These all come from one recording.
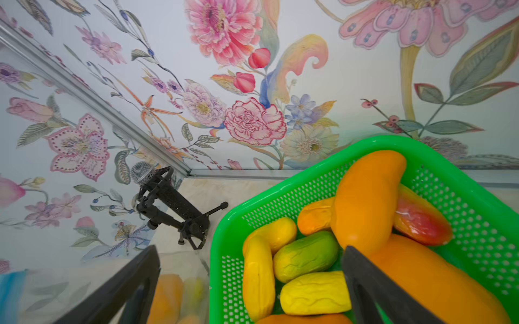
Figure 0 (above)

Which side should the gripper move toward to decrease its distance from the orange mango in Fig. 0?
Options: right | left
right
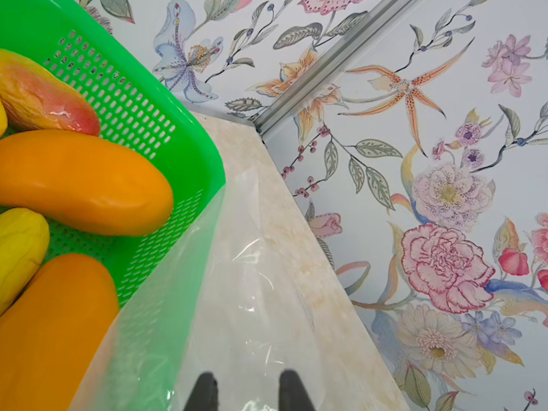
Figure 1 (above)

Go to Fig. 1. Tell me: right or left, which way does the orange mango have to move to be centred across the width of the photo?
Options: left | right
right
